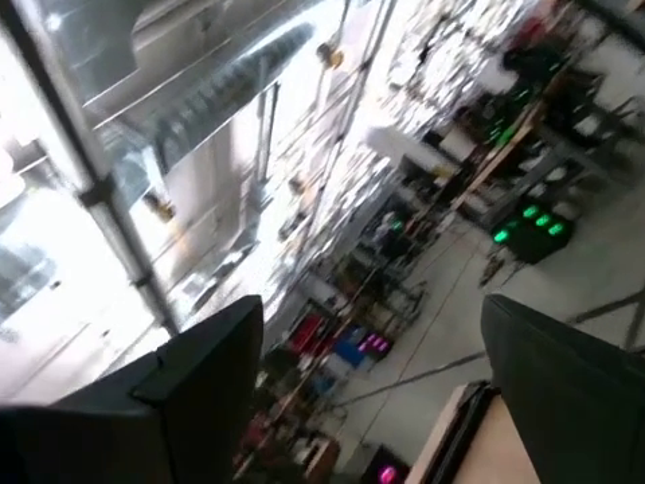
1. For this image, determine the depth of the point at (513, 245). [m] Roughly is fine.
around 3.7 metres
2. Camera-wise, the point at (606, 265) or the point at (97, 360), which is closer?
the point at (606, 265)
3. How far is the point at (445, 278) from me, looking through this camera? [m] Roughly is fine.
around 5.6 metres
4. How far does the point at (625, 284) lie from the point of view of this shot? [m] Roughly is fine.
around 2.3 metres
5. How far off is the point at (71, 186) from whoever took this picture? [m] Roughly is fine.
around 2.0 metres
